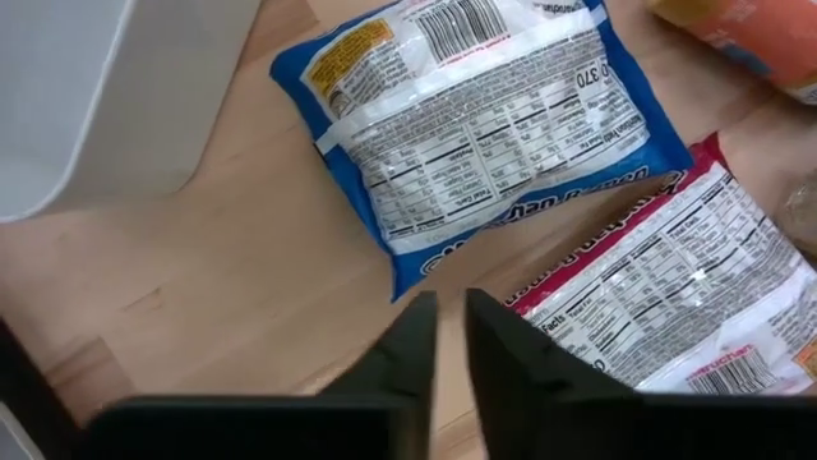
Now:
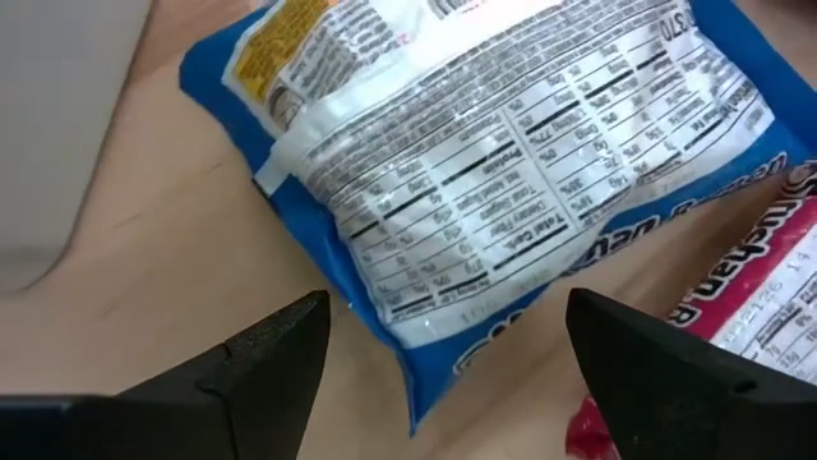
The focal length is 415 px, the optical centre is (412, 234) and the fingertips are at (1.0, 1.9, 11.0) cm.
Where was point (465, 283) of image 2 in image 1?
[431, 221]
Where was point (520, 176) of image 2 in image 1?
[470, 164]
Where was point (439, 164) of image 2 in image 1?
[425, 151]
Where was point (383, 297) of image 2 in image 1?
[385, 224]
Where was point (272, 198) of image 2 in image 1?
[325, 157]
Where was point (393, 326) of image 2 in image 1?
[389, 241]
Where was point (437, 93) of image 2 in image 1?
[428, 110]
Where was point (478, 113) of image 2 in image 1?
[450, 124]
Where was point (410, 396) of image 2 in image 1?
[393, 281]
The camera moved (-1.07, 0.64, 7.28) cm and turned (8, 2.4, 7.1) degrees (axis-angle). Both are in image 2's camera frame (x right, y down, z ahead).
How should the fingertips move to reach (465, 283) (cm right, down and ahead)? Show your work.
In image 1: (431, 221)
Lens distortion: small
Corrected for the turn = (431, 221) rotated by (-8, -2.4, -7.1) degrees = (416, 278)
Disparity in x = 416 - 465 = -49 px
Pixels from centre = 416 - 412 = 4 px
Depth = (focal length * move right - pixels from centre * move ahead) / disparity = (415 * (-1.07) - 4 * 7.28) / (-49) = (-444.05 - 29.12) / (-49) = -473.17 / (-49) = 9.7 cm
Right of the camera = (x - centre x) * depth / focal length = (465 - 412) * 9.7 / 415 = 1.2 cm
Down from the camera = (y - centre y) * depth / focal length = (283 - 234) * 9.7 / 415 = 1.1 cm
Offset = (right, down, depth) - fingertips = (1.2, 1.1, 9.7) - (1.0, 1.9, 11.0) = (0.2, -0.8, -1.3) cm
Would the fingertips close on that exact spot? maybe
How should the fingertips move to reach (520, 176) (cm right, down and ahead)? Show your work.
In image 1: (470, 164)
Lens distortion: small
Corrected for the turn = (470, 164) rotated by (-8, -2.4, -7.1) degrees = (446, 217)
Disparity in x = 446 - 520 = -74 px
Pixels from centre = 446 - 412 = 34 px
Depth = (focal length * move right - pixels from centre * move ahead) / disparity = (415 * (-1.07) - 34 * 7.28) / (-74) = (-444.05 - 247.52) / (-74) = -691.57 / (-74) = 9.3 cm
Right of the camera = (x - centre x) * depth / focal length = (520 - 412) * 9.3 / 415 = 2.4 cm
Down from the camera = (y - centre y) * depth / focal length = (176 - 234) * 9.3 / 415 = -1.3 cm
Offset = (right, down, depth) - fingertips = (2.4, -1.3, 9.3) - (1.0, 1.9, 11.0) = (1.4, -3.2, -1.7) cm
Would the fingertips close on that exact spot? no
